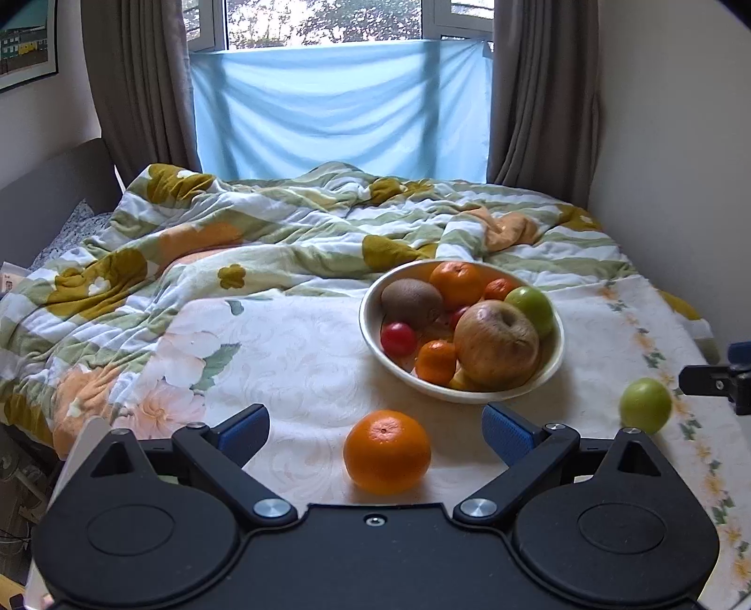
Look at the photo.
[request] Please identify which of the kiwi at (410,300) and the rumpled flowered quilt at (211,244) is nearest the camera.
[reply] The kiwi
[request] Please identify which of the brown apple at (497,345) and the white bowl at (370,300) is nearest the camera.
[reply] The brown apple
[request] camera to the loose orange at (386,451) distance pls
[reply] 20.4 centimetres
